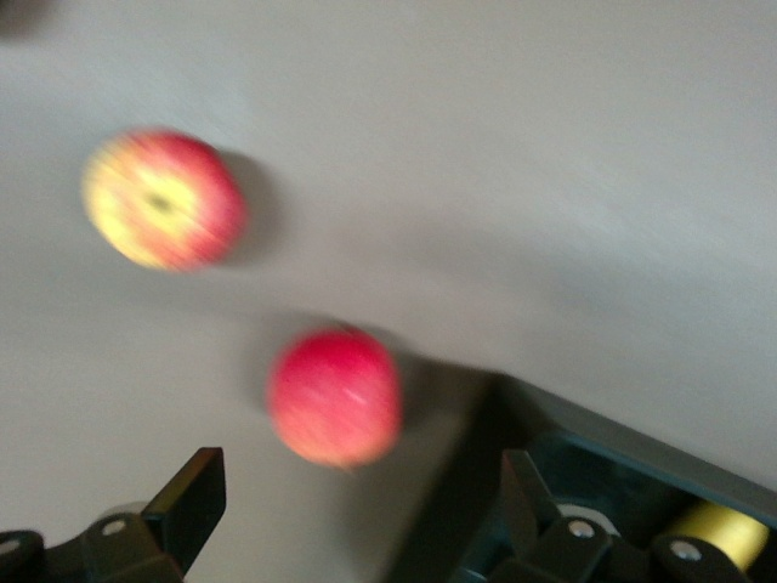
- If the pomegranate were nudged slightly to the left from the camera's view, would the pomegranate and the apple end up closer together or further apart?
- Closer together
- If a robot correctly reported which side of the apple the pomegranate is on, what did it report, right or left?
- Right
- Sorting the pomegranate and the apple by pixel row counted from the top, largest first, which ends up first in the list: the apple or the pomegranate?
- The pomegranate
